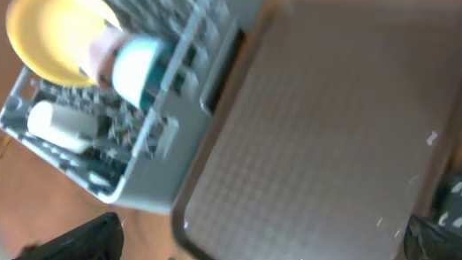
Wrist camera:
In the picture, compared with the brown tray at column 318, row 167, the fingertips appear lower.
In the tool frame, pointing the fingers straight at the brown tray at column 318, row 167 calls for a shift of 69 millimetres right and 110 millimetres down.
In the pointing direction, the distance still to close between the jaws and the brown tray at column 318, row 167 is 227 millimetres.
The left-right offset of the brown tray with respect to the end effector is 69 millimetres right.
